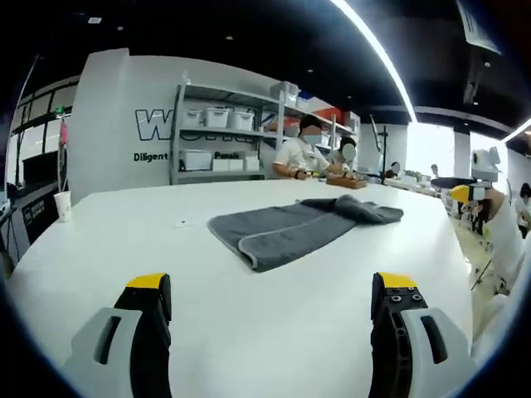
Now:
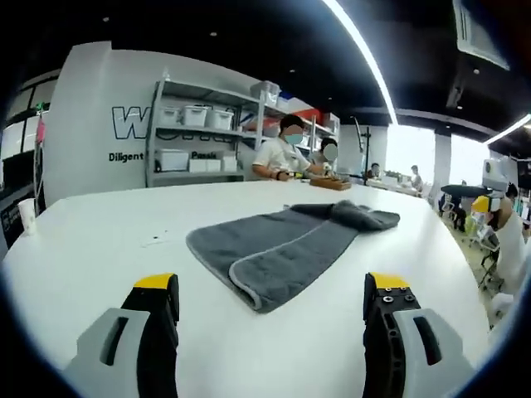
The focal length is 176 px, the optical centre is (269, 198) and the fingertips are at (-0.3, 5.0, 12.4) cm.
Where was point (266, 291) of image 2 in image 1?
[263, 257]
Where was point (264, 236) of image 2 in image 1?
[271, 222]
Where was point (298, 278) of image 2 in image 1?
[291, 251]
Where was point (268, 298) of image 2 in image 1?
[264, 262]
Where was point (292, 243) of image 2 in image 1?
[293, 228]
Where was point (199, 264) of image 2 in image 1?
[216, 239]
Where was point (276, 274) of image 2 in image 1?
[274, 247]
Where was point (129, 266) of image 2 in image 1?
[154, 248]
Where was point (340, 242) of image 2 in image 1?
[336, 230]
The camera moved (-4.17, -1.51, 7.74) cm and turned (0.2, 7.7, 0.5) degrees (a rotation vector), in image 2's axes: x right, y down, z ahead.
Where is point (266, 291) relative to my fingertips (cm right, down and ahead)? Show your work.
Match in image 1: (263, 257)
Lens distortion: too large to triangulate
Estimated depth ≈ 18.7 cm
Right of the camera ≈ -0.3 cm
Down from the camera ≈ 11.0 cm
Offset = (right, down, depth) − fingertips = (-0.3, 11.0, 18.7) − (-0.3, 5.0, 12.4) = (0.0, 6.0, 6.3) cm
If I closed now, would that point be between the fingertips? no
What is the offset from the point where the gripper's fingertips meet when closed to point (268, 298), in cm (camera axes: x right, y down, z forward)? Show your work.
Match in image 1: (264, 262)
Lens distortion: too large to triangulate
Estimated depth ≈ 17.4 cm
Right of the camera ≈ -0.1 cm
Down from the camera ≈ 11.2 cm
Offset = (right, down, depth) − fingertips = (-0.1, 11.2, 17.4) − (-0.3, 5.0, 12.4) = (0.2, 6.2, 5.0) cm
If I closed now, would that point be between the fingertips? no
